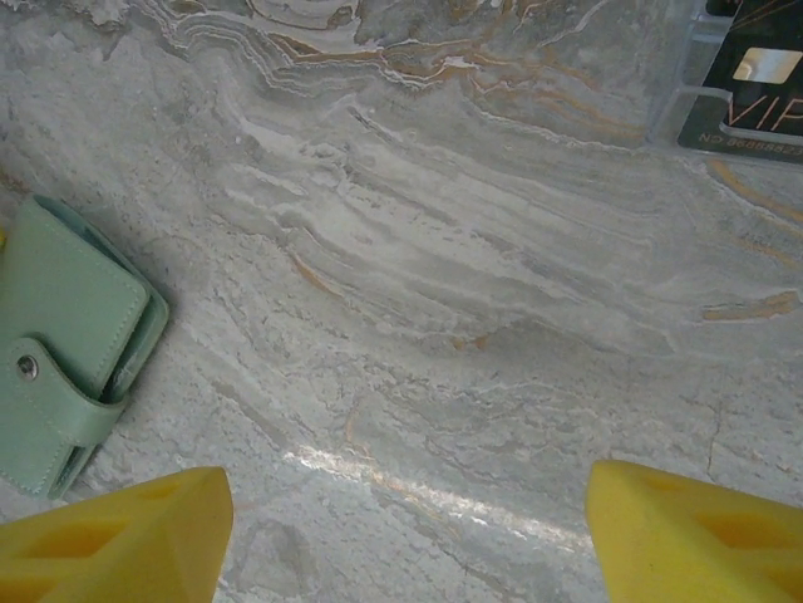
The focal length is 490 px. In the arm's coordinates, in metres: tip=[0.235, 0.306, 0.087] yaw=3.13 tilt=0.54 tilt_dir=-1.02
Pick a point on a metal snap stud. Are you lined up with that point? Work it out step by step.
Metal snap stud: pixel (26, 364)
Going straight down, the gripper lands at: (474, 411)
Error right in the image ≈ -0.170 m
Error up in the image ≈ 0.015 m
Image right, in the arm's axes = (cos(yaw), sin(yaw)) = (cos(3.13), sin(3.13)) = (-1.000, 0.012)
Image up, in the arm's axes = (-sin(yaw), cos(yaw)) = (-0.012, -1.000)
Move = error right × image right + error up × image up = -0.170 × (-1.000, 0.012) + 0.015 × (-0.012, -1.000) = (0.170, -0.017) m
Target = tip + move = (0.235, 0.306) + (0.170, -0.017) = (0.405, 0.289) m
Length of the move = √(0.170² + (-0.017)²) = 0.171 m
Lined up (within 0.02 m)? 0.171 ≥ 0.02, so no
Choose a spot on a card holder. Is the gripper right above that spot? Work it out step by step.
Card holder: pixel (82, 317)
Going straight down, the gripper lands at: (474, 411)
Error right in the image ≈ -0.145 m
Error up in the image ≈ 0.033 m
Image right, in the arm's axes = (cos(yaw), sin(yaw)) = (cos(3.13), sin(3.13)) = (-1.000, 0.012)
Image up, in the arm's axes = (-sin(yaw), cos(yaw)) = (-0.012, -1.000)
Move = error right × image right + error up × image up = -0.145 × (-1.000, 0.012) + 0.033 × (-0.012, -1.000) = (0.145, -0.035) m
Target = tip + move = (0.235, 0.306) + (0.145, -0.035) = (0.380, 0.271) m
Length of the move = √(0.145² + (-0.035)²) = 0.149 m
Lined up (within 0.02 m)? 0.149 ≥ 0.02, so no
